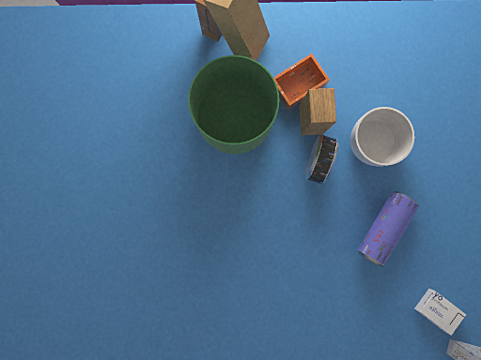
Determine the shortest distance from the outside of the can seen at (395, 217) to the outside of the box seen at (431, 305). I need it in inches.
~4 in
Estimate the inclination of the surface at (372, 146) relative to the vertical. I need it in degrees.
~90 deg
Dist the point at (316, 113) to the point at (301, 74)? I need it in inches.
~6 in
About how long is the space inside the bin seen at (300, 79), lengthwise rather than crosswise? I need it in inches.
~3 in
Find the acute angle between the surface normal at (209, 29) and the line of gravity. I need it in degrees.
~90 deg
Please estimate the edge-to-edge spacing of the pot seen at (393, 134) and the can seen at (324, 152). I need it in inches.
~1 in
